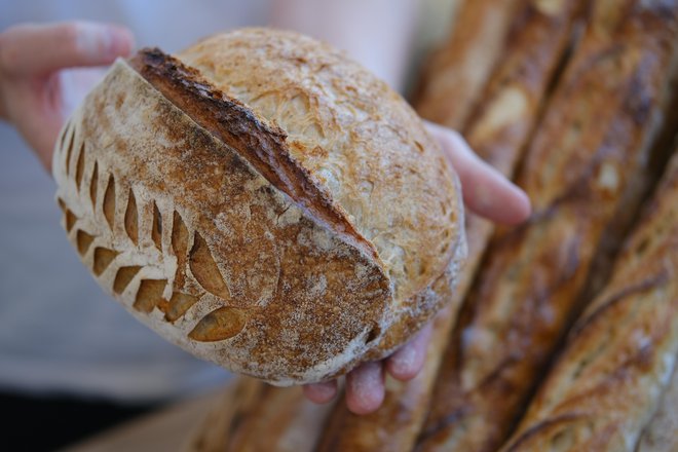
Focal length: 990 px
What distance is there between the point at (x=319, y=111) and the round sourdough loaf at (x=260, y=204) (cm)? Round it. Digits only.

6

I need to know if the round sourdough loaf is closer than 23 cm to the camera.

No.

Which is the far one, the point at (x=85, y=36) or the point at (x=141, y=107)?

point at (x=85, y=36)

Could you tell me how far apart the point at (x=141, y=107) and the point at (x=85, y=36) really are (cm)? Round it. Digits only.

14

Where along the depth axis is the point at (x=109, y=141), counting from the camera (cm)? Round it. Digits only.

49

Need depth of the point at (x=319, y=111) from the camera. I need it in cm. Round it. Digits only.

50

